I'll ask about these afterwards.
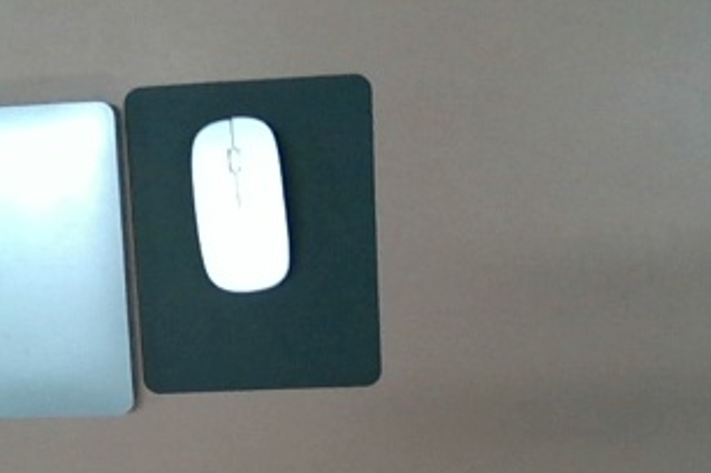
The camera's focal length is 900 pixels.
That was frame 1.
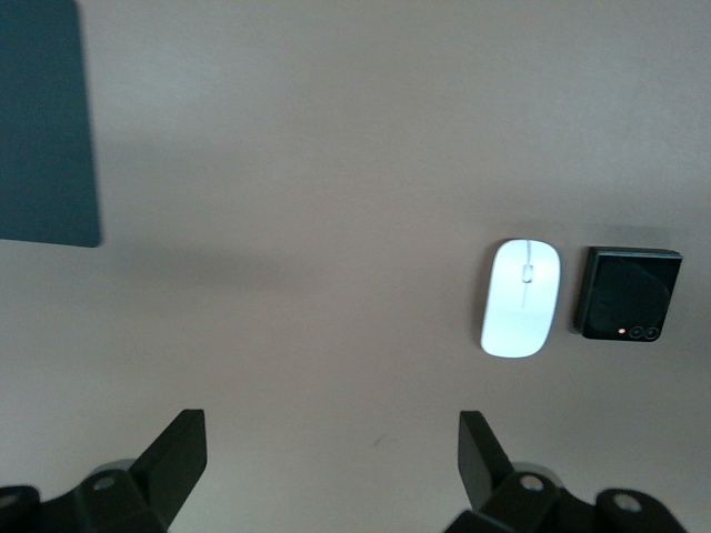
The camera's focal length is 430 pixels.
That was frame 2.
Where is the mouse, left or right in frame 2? right
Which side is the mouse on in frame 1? left
